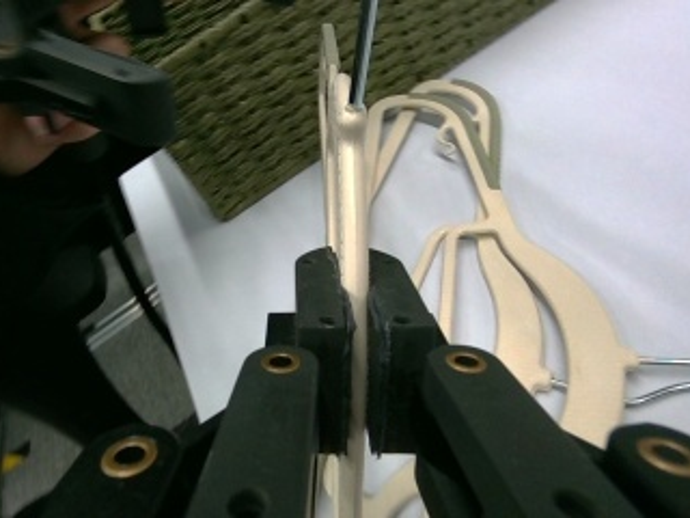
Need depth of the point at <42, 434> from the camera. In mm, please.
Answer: Roughly 1262 mm
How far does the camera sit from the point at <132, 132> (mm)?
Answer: Roughly 131 mm
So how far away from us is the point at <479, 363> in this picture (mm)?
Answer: Roughly 74 mm
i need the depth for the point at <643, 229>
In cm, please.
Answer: Roughly 22.8 cm
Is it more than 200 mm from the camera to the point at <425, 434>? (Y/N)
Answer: N
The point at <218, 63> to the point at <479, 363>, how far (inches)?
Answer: Roughly 10.6 in
